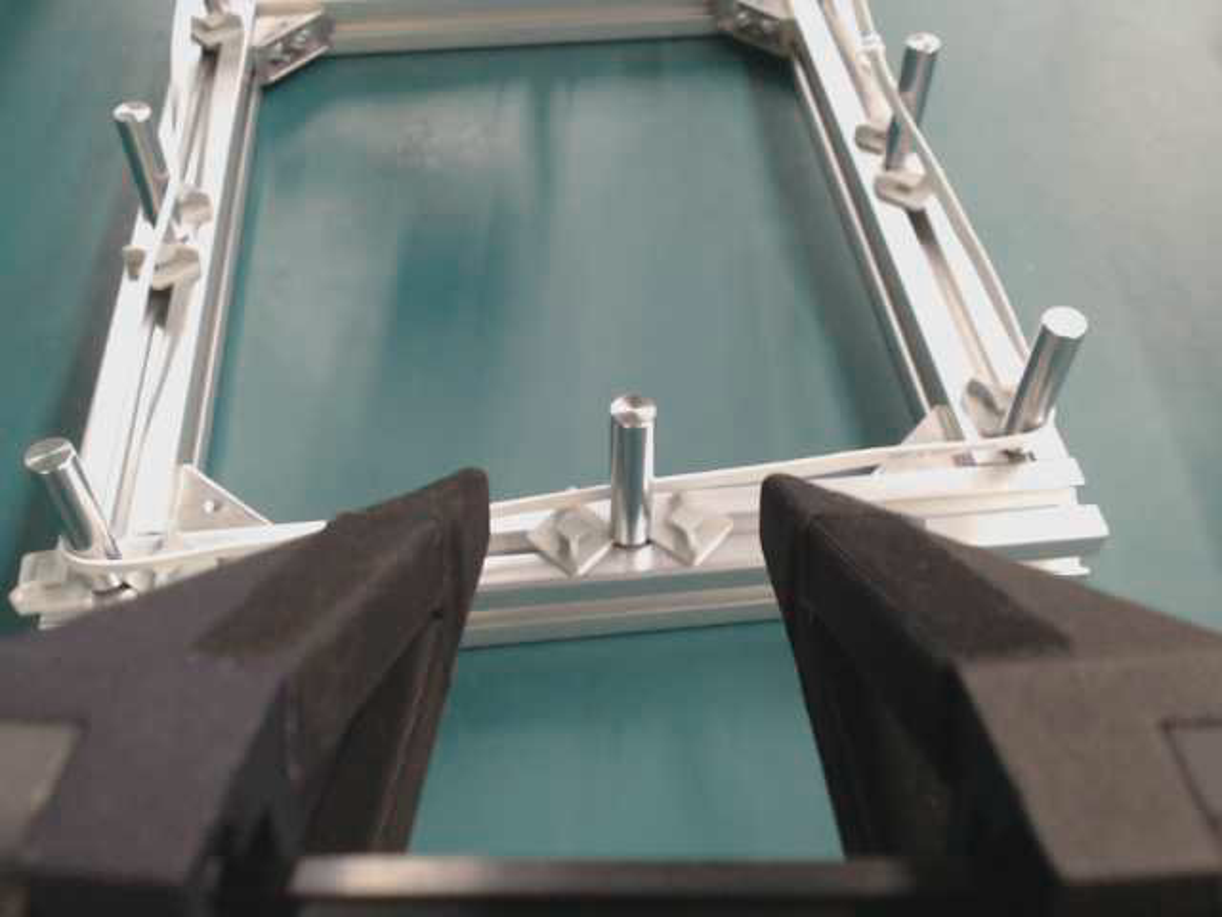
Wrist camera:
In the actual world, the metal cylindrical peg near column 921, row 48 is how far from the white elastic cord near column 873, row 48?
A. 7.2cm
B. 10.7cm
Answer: B
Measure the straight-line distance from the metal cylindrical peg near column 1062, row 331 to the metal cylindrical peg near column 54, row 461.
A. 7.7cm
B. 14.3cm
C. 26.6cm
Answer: C
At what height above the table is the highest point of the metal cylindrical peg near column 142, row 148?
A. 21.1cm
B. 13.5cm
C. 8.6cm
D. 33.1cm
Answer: C
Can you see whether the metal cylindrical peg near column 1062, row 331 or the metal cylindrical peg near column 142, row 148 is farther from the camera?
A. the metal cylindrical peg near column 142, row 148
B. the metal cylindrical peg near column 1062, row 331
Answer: A
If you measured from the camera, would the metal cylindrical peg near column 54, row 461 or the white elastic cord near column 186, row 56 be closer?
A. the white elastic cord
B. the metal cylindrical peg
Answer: B
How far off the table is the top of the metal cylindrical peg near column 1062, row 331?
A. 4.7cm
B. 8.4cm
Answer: B
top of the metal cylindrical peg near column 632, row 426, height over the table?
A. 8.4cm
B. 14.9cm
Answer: A
